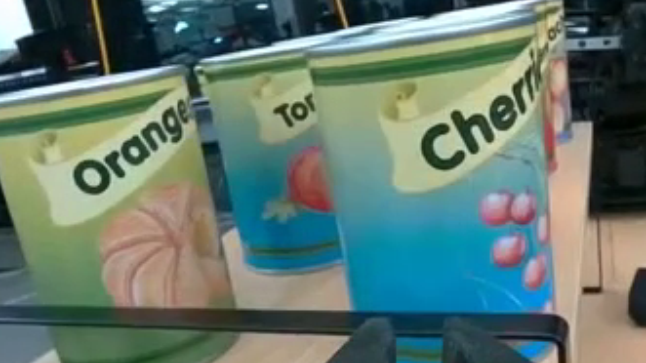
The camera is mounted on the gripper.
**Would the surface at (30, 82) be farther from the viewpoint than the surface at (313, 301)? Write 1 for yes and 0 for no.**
1

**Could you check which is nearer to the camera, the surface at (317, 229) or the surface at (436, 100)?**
The surface at (436, 100).

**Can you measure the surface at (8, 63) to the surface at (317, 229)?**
2.149 m.

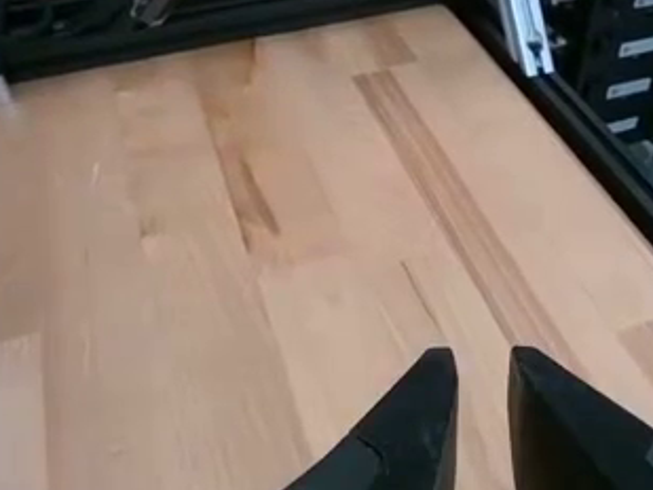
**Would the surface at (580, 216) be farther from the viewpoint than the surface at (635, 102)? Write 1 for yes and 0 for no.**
0

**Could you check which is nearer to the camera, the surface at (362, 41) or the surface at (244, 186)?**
The surface at (244, 186).

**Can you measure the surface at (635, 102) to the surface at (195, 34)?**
0.397 m.

